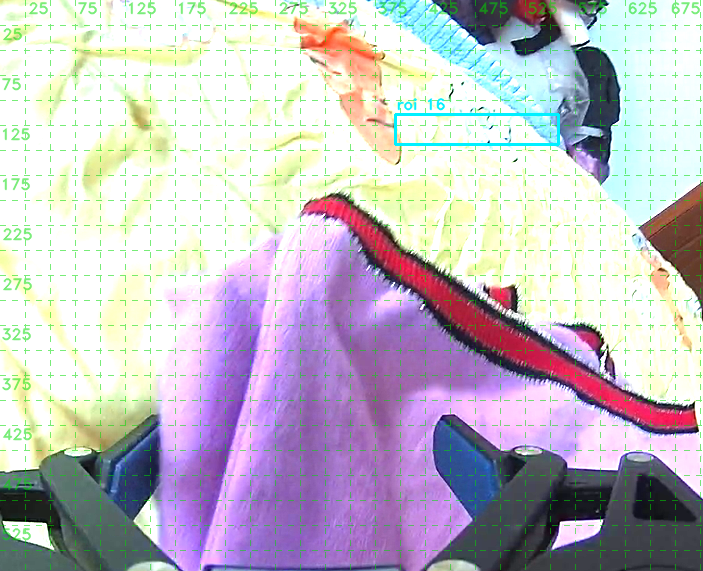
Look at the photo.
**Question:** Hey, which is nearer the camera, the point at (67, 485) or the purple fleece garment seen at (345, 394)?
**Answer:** point at (67, 485)

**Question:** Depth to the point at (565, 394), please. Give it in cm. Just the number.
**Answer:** 27.2

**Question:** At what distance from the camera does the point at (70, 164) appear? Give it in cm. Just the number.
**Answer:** 16.1

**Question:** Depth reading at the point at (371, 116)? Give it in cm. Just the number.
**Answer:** 33.3

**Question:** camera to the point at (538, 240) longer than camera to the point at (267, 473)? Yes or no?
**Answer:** yes

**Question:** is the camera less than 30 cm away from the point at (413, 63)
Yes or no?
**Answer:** no

